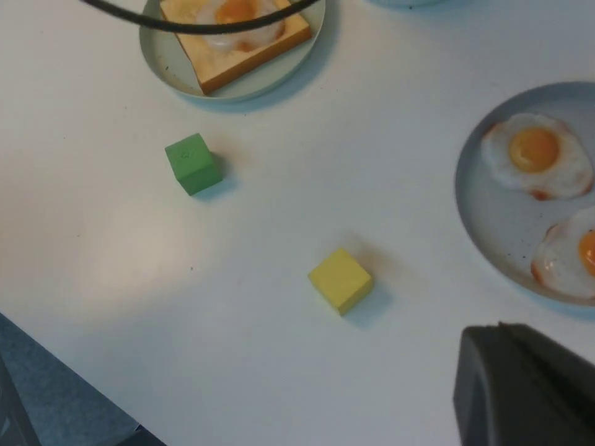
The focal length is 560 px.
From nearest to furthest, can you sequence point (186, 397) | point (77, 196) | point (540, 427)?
point (540, 427)
point (186, 397)
point (77, 196)

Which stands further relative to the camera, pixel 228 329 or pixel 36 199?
pixel 36 199

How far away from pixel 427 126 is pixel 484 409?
43.9cm

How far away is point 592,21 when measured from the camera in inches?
20.31

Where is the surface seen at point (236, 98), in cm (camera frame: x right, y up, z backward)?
(-5.7, 11.6, -52.3)

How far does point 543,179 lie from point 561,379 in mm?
401

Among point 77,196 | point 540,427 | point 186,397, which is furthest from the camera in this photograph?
point 77,196

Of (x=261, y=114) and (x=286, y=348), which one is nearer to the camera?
(x=286, y=348)

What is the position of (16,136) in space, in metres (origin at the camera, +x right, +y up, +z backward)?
(-0.288, 0.089, -0.568)

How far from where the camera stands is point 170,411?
17.37 inches

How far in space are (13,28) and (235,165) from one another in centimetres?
32.9

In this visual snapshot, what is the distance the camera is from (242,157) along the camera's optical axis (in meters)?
0.518

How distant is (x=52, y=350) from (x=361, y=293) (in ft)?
0.881

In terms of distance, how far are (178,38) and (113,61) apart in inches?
3.03

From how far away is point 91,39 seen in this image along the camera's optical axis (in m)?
0.602

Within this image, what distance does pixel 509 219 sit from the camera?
455 mm

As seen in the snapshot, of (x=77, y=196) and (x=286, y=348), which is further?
(x=77, y=196)

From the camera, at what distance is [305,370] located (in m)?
0.437

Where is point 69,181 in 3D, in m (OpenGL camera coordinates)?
(-0.220, 0.041, -0.537)

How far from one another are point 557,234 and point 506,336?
37.2 cm

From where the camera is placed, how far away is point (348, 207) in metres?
0.483

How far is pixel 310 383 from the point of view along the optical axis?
1.420ft

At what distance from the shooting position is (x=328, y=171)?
1.638 ft
